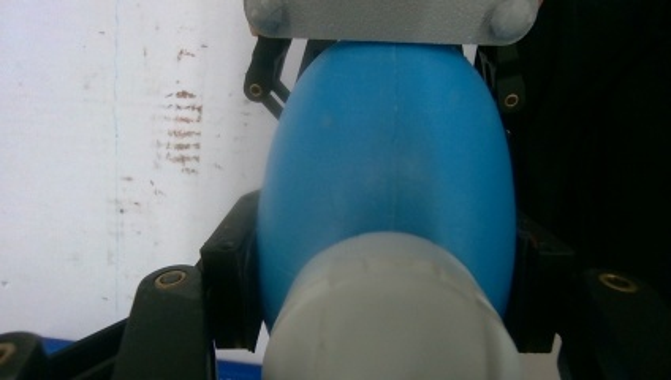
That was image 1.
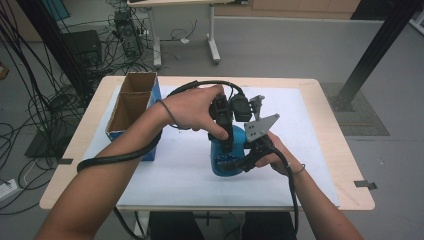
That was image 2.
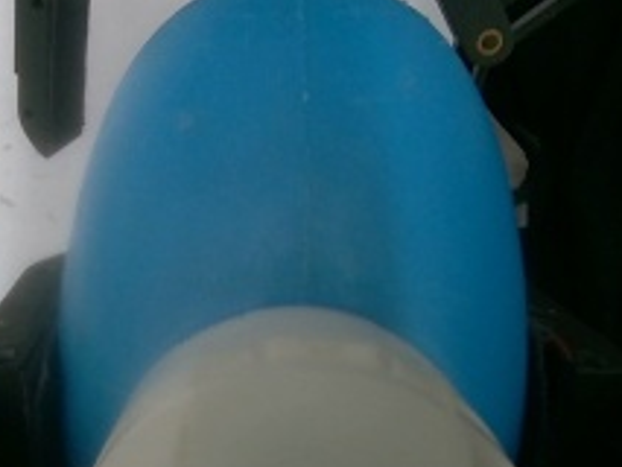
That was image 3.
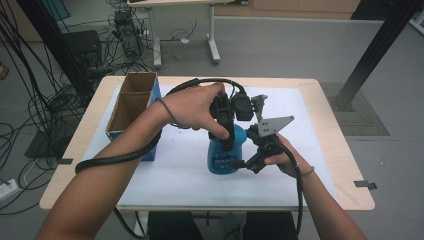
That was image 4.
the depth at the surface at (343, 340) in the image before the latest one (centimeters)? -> 6 cm
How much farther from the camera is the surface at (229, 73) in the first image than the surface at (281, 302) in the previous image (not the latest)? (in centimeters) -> 22 cm
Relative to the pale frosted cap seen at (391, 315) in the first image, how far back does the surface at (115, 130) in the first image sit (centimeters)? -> 25 cm
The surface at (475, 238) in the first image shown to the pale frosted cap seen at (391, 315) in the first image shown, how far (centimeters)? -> 3 cm
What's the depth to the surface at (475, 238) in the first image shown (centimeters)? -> 7 cm
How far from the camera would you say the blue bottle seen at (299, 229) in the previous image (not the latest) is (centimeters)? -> 7 cm
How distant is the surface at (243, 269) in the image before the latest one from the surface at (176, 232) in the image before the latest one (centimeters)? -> 1 cm
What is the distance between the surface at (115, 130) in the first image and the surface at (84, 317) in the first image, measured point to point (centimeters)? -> 19 cm
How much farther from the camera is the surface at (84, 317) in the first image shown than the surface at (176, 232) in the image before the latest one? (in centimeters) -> 27 cm
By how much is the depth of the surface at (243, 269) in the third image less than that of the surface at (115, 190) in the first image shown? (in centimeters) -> 25 cm
